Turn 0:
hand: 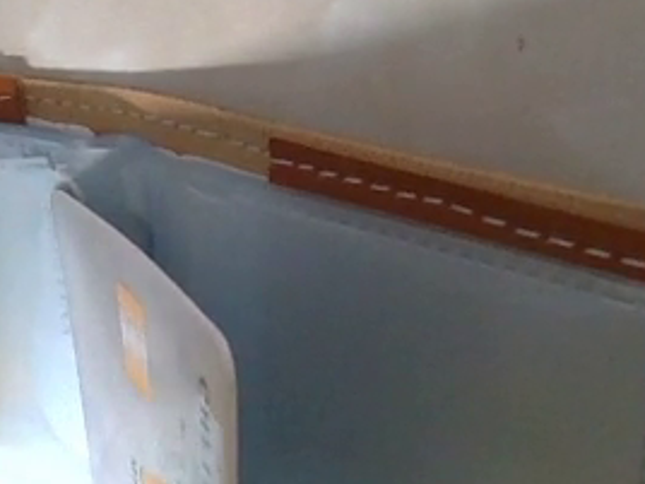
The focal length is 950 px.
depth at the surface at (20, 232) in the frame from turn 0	12.3 cm
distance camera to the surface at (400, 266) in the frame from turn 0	9.9 cm
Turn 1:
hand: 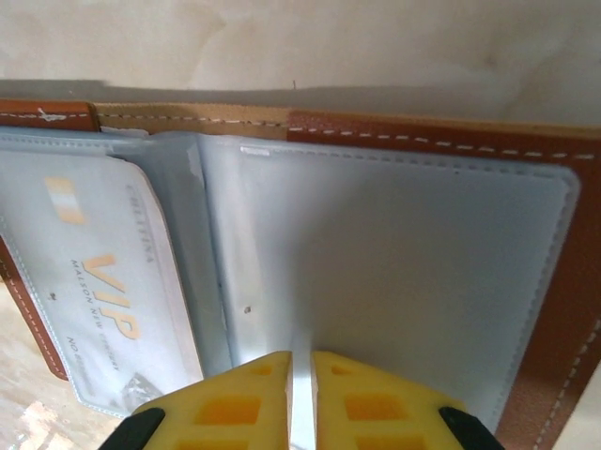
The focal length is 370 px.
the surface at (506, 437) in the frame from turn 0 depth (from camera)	9.9 cm
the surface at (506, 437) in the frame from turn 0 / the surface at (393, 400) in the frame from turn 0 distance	1.3 cm
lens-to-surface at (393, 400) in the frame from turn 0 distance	10.5 cm
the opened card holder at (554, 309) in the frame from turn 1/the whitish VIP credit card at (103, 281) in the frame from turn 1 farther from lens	The whitish VIP credit card
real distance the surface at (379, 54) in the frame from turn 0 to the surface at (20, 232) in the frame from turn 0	5.4 cm
